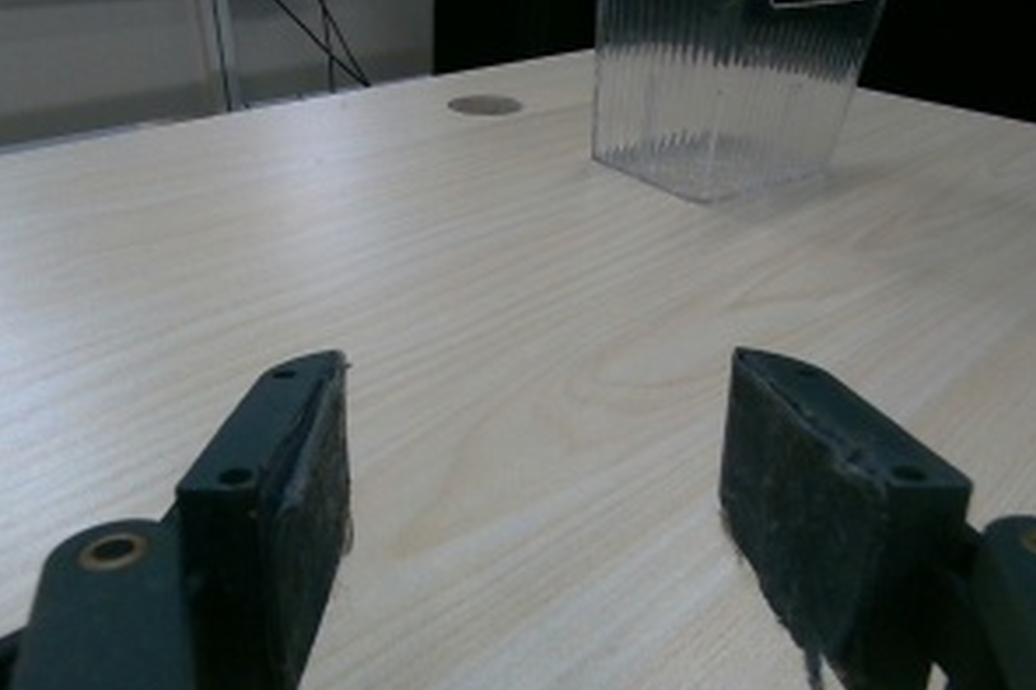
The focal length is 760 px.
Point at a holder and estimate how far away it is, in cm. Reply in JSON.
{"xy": [736, 64], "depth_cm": 31.1}
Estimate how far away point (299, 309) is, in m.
0.259
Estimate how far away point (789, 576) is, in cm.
8.2
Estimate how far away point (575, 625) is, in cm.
15.5
